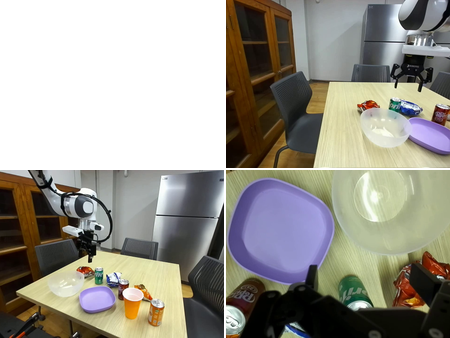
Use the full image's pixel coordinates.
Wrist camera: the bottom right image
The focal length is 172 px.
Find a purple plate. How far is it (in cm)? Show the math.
Pixel: (283, 232)
Opposite edges: (233, 212), (327, 251)
Apparent size = √((327 - 233)² + (251 - 212)²) = 102 px
Real size ≈ 18.7 cm
Distance from the camera = focal length × real size / apparent size = 172 × 18.7 / 102 = 31.5 cm
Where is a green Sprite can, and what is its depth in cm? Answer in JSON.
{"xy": [352, 288], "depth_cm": 31.4}
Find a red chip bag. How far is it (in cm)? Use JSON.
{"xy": [409, 293], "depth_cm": 33.6}
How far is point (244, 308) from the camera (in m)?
0.275
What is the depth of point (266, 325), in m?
0.084
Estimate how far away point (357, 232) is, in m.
0.315
